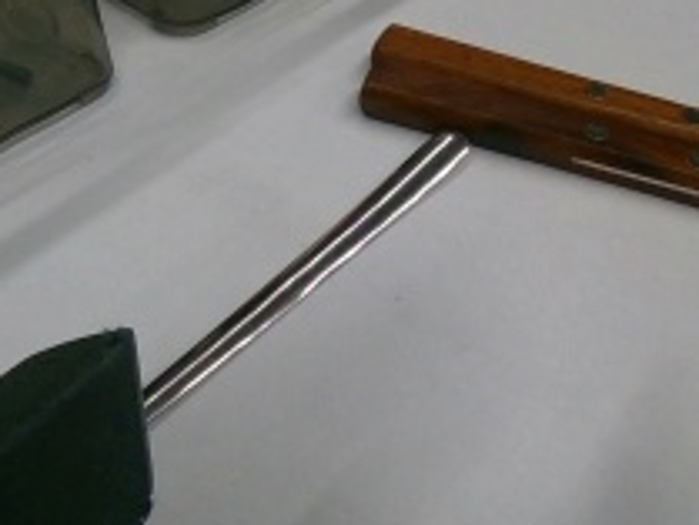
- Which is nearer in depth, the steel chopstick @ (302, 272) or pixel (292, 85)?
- the steel chopstick @ (302, 272)
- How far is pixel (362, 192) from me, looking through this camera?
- 17.6 centimetres
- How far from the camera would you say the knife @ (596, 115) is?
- 18.5 centimetres
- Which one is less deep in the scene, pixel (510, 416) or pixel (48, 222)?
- pixel (510, 416)
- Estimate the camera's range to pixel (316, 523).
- 12.1 centimetres
